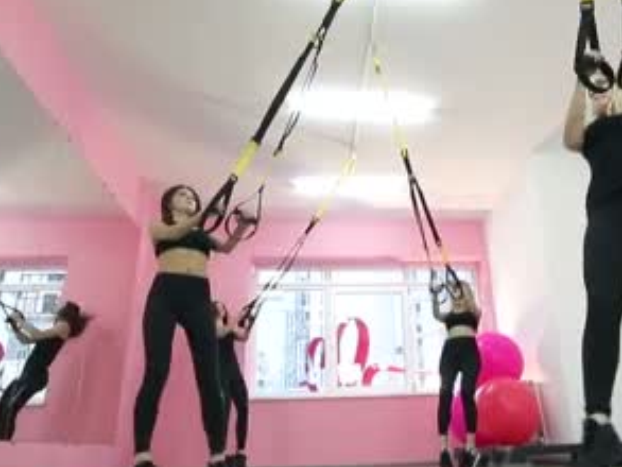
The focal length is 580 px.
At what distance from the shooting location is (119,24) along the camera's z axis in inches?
170

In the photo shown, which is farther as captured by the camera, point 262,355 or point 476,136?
point 262,355

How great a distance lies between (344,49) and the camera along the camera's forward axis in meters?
4.52

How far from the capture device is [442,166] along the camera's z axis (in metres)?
6.38

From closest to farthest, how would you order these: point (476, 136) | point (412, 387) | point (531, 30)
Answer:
point (531, 30)
point (476, 136)
point (412, 387)

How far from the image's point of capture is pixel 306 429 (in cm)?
668

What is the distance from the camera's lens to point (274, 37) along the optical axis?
4431 mm

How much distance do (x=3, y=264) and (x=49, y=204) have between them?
821mm

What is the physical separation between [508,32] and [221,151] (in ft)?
10.2

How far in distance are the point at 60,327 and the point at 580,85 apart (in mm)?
4053

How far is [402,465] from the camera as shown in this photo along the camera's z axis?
6215 millimetres

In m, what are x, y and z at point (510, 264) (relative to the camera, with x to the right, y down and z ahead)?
(2.40, 0.36, 6.74)

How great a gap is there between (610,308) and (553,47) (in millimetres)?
3446

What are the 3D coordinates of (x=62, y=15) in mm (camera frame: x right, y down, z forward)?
(-1723, -1540, 4272)

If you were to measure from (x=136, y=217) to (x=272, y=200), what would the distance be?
1.62 m

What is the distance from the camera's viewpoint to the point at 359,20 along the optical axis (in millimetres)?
4205

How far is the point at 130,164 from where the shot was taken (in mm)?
6227

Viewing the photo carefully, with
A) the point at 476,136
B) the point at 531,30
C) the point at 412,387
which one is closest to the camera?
the point at 531,30

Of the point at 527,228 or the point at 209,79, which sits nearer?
the point at 209,79

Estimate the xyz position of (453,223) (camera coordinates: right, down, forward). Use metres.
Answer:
(1.97, -0.14, 7.80)

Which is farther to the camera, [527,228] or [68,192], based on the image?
[527,228]

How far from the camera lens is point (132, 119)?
18.3 ft

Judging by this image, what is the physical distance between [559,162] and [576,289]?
1.36 metres
